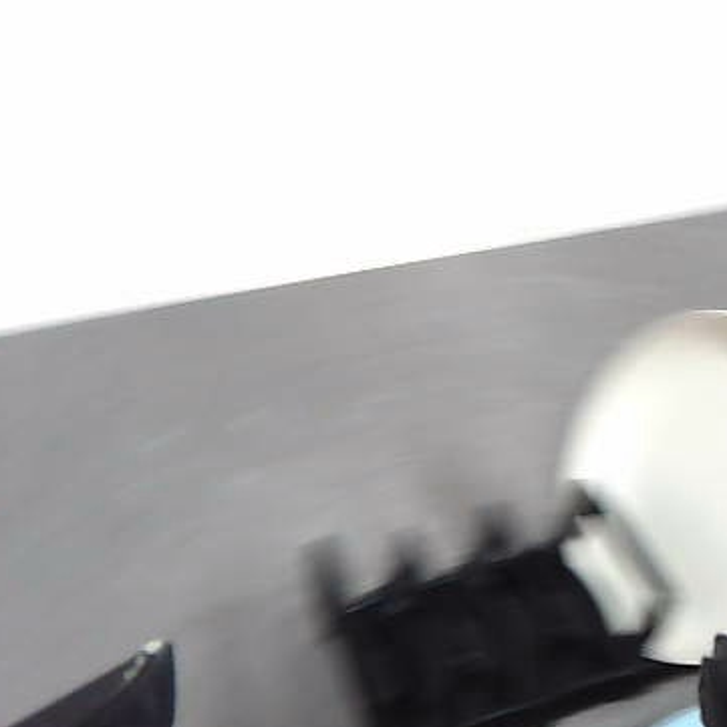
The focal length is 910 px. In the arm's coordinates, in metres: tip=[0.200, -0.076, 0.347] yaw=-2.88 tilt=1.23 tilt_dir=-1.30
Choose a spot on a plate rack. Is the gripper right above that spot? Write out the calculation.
Plate rack: at (478, 655)
Spot straight below the gripper: below the image
Error right in the image ≈ 0.017 m
Error up in the image ≈ 0.258 m
Image right, in the arm's axes = (cos(yaw), sin(yaw)) = (cos(-2.88), sin(-2.88)) = (-0.966, -0.259)
Image up, in the arm's axes = (-sin(yaw), cos(yaw)) = (0.259, -0.966)
Move = error right × image right + error up × image up = 0.017 × (-0.966, -0.259) + 0.258 × (0.259, -0.966) = (0.050, -0.254) m
New position = tip + move = (0.200, -0.076) + (0.050, -0.254) = (0.250, -0.330) m
Distance to move = √(0.050² + (-0.254)²) = 0.259 m
Lined up (within 0.02 m)? 0.259 ≥ 0.02, so no
